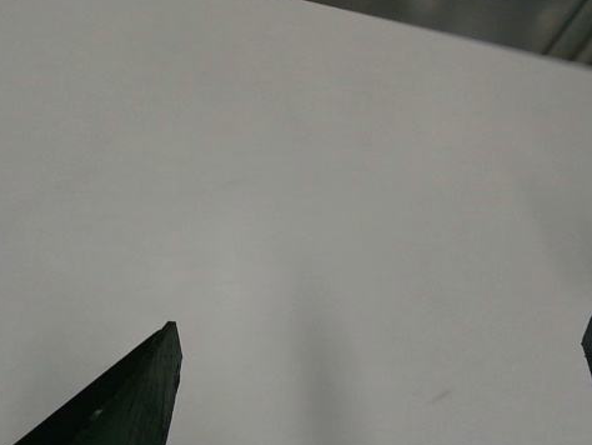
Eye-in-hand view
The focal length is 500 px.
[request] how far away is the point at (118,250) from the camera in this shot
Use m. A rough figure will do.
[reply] Approximately 0.32 metres.
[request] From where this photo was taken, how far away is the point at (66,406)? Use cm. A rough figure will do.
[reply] Approximately 8 centimetres.
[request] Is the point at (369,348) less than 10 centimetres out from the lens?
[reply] No.
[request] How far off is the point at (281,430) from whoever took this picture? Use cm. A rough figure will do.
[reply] Approximately 27 centimetres.
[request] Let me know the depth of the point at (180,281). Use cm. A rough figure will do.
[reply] Approximately 32 centimetres.
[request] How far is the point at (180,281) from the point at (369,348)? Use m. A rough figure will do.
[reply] Approximately 0.13 metres.
